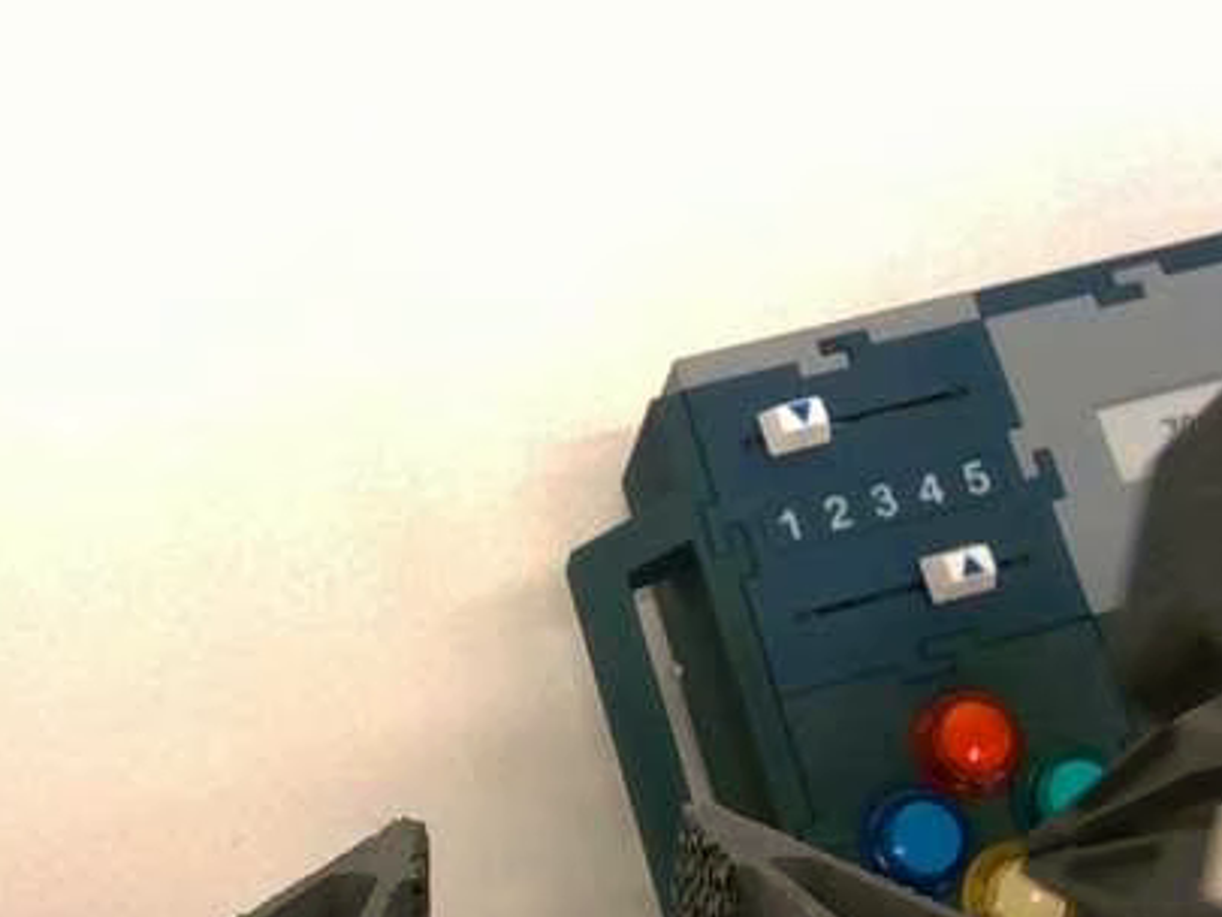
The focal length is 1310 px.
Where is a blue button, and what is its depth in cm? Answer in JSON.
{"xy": [912, 824], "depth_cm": 36.2}
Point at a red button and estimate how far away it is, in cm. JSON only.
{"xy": [967, 740], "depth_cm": 36.8}
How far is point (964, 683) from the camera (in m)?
0.380
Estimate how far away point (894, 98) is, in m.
0.523
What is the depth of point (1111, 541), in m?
0.390
